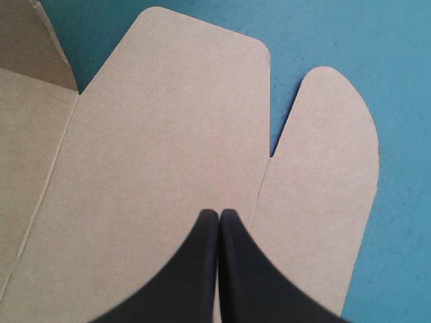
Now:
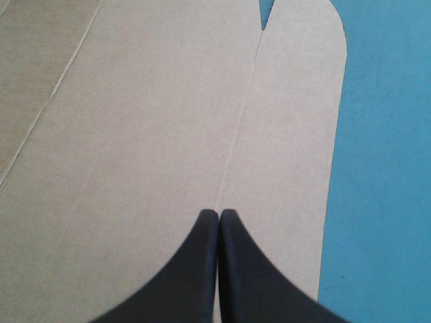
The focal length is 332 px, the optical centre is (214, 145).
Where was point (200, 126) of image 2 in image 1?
hidden
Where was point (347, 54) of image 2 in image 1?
[376, 188]
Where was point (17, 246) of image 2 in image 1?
out of view
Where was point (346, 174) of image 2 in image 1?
out of view
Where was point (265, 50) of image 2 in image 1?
[272, 187]
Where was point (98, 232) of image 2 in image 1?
out of view
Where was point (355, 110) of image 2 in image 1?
[376, 269]
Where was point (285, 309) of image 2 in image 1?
on the gripper
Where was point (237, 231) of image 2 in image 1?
on the gripper
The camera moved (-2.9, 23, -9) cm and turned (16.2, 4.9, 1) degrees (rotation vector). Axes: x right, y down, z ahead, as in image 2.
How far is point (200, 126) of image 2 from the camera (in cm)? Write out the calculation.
In image 1: hidden, so can't triangulate
Depth by eye ≈ 33.4 cm
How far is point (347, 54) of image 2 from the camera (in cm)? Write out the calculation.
In image 1: (376, 188)
Lens distortion: small
Without the rotation = (376, 188) rotated by (-16.2, -4.9, -1) degrees = (355, 283)
Shift in y = 283 − 54 = 229 px
Pixels from centre = 283 − 145 = 138 px
Depth = (focal length × move down − pixels from centre × move ahead) / shift = (332 × 23 − 138 × (-9)) / 229 = (7636 − (-1242)) / 229 = 8878 / 229 = 38.8 cm
